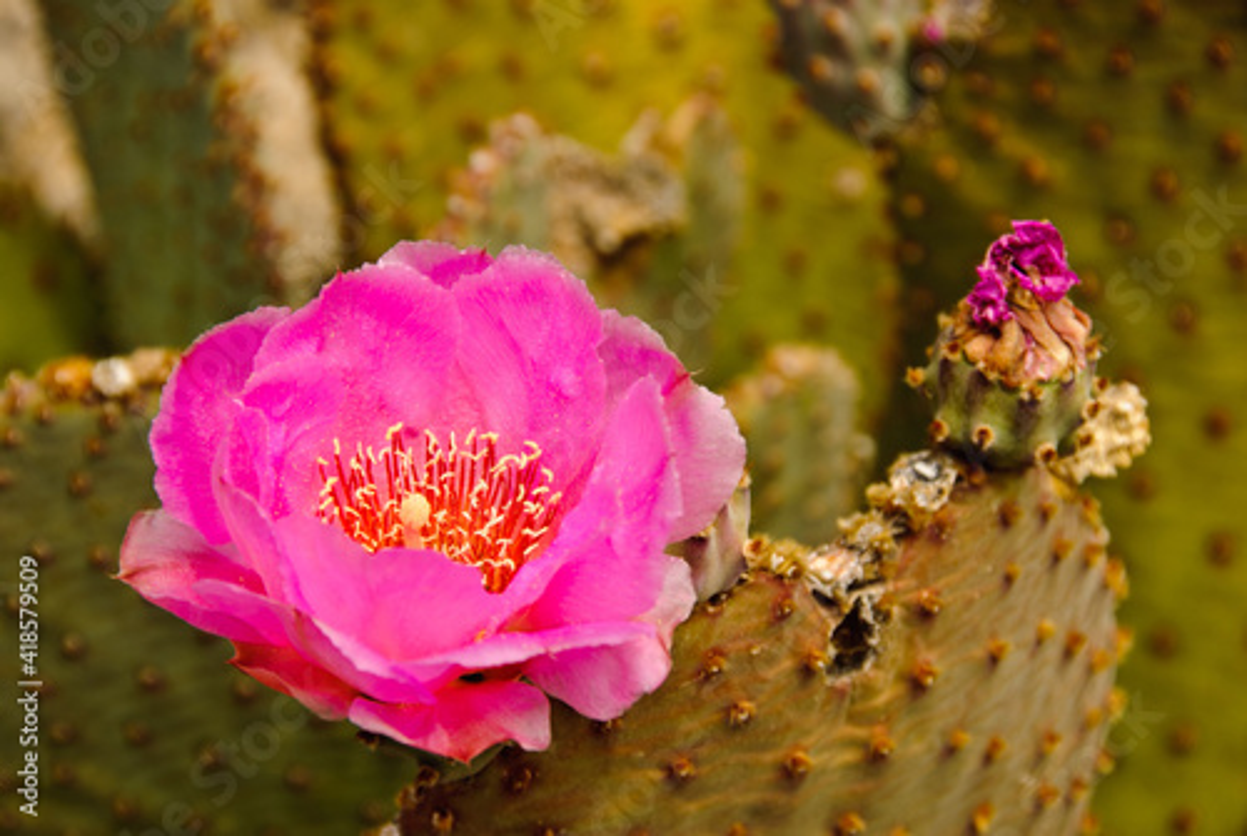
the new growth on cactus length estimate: 3.1 cm
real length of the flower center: 2.7 cm
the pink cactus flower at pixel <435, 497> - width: 6.8 cm
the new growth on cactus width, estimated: 2.0 cm
